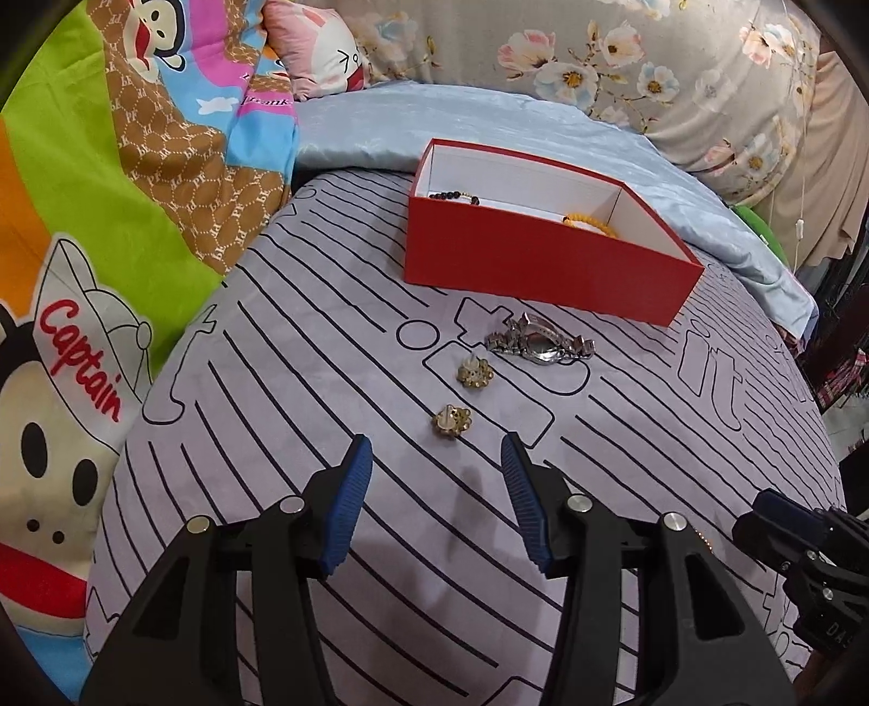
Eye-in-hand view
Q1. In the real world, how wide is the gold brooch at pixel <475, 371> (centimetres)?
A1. 1.9 centimetres

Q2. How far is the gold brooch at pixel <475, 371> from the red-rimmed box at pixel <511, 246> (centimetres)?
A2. 8.3 centimetres

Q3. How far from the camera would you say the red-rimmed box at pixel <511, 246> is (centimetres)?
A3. 20.0 centimetres

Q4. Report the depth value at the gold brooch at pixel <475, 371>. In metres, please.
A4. 0.182 metres

